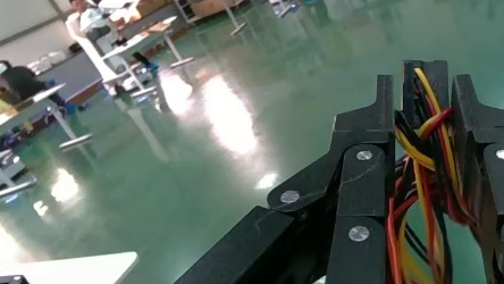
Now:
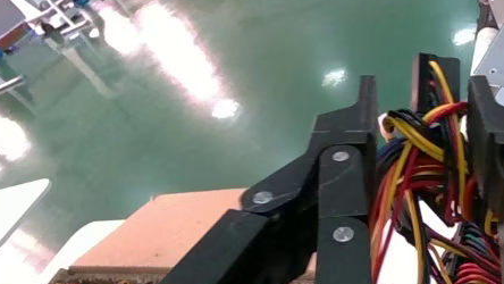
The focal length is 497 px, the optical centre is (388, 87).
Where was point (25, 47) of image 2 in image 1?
[96, 105]
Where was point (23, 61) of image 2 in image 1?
[92, 118]
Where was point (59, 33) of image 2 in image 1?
[129, 95]
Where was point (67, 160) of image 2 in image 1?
[119, 219]
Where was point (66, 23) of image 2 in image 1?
[137, 86]
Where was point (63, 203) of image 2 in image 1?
hidden
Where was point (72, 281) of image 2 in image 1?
out of view
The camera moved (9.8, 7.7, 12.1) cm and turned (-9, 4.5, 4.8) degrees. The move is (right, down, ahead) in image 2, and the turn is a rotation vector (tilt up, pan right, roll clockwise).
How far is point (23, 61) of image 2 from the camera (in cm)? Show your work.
Same point in image 1: (92, 118)
Lens distortion: too large to triangulate
Estimated depth ≈ 539.6 cm
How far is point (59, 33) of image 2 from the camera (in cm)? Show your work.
Same point in image 1: (129, 95)
Lens distortion: small
Corrected for the turn = (129, 95) rotated by (9, -4.5, -4.8) degrees = (74, 40)
Parallax in x = 74 - 59 = 15 px
Pixels from centre = 74 - 388 = -314 px
Depth = (focal length * move right - pixels from centre * move ahead) / parallax = (497 * 9.8 - (-314) * 12.1) / 15 = (4870.6 - (-3799.4)) / 15 = 8670 / 15 = 578.0 cm
